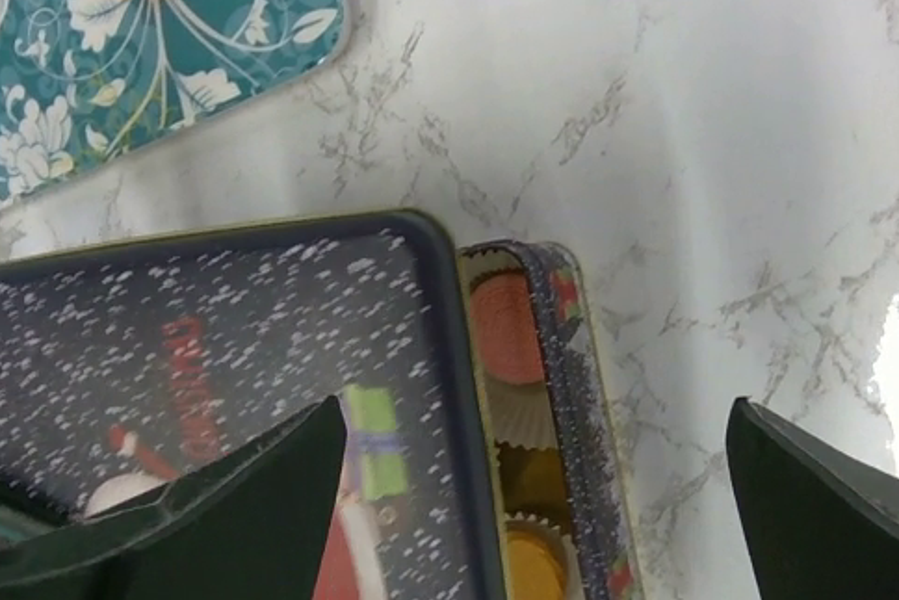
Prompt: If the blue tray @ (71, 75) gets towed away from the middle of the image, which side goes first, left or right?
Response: Left.

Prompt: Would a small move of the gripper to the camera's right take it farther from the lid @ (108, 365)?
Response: Yes.

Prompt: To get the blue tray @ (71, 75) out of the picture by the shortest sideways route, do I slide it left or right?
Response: Left.

